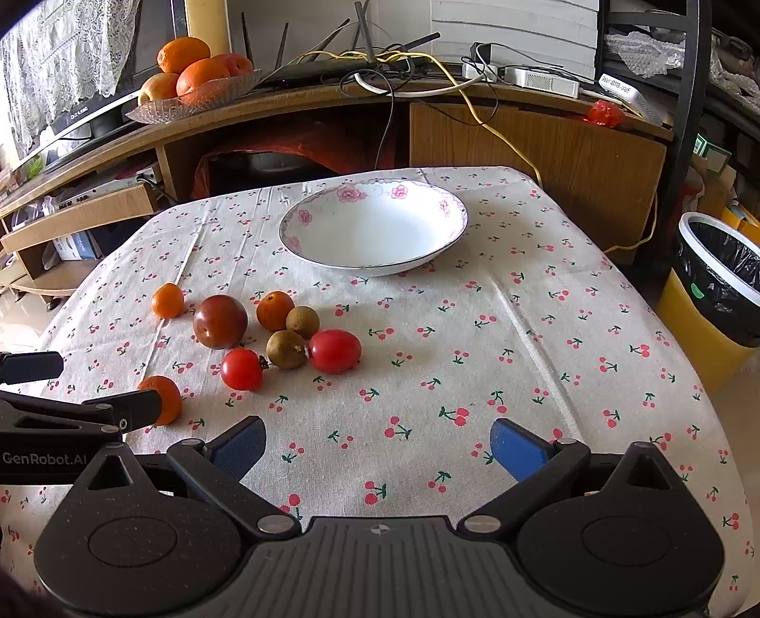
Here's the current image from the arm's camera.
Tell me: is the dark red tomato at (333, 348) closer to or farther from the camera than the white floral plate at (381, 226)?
closer
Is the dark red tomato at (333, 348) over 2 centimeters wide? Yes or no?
yes
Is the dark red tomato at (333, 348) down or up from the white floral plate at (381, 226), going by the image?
down
